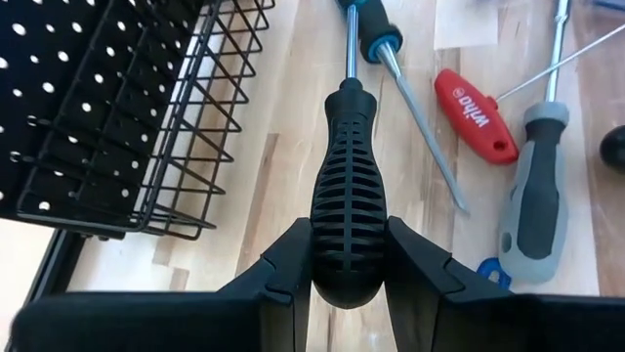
What's the camera depth reading for the black screwdriver at [347, 186]?
Answer: 4.2 inches or so.
From where this photo was taken, how far away is pixel [160, 307]?
Answer: Estimated at 1.4 inches.
Work out how far pixel [227, 171] is from the camera's viewpoint.
Answer: Roughly 10.9 inches from the viewpoint.
What is the distance between the camera and pixel [467, 76]?
Answer: The camera is 8.9 inches from pixel [467, 76].
Please report the distance between the lens and pixel [466, 247].
Answer: Its depth is about 7.5 inches.
Can you tell how far pixel [477, 280] is from the camera?
Answer: I'd estimate 2.5 inches.
